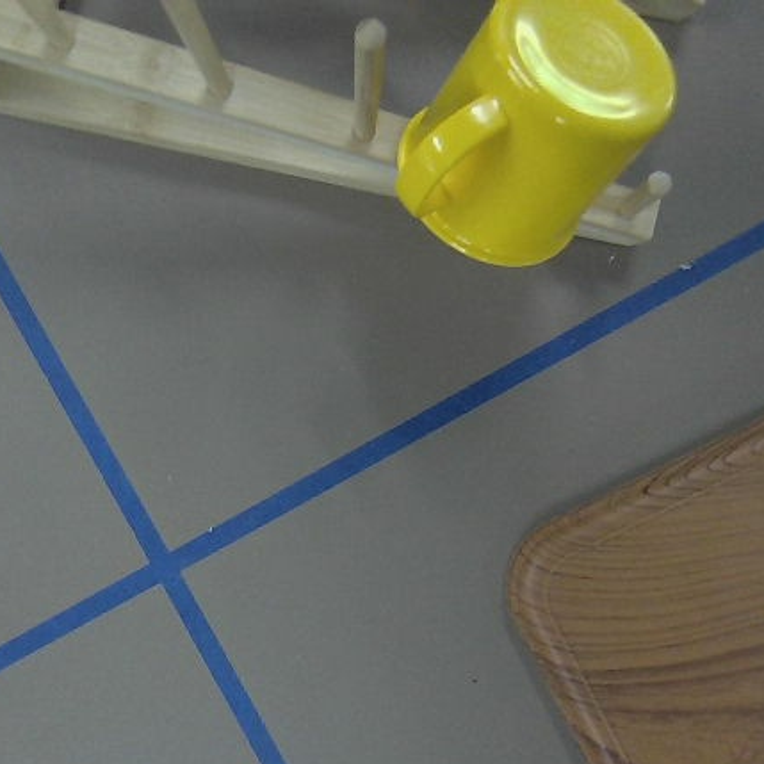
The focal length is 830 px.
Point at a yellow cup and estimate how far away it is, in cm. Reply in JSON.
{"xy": [561, 88], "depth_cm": 24.9}
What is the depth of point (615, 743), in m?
0.35
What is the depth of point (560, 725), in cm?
36.2
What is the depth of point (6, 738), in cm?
38.0
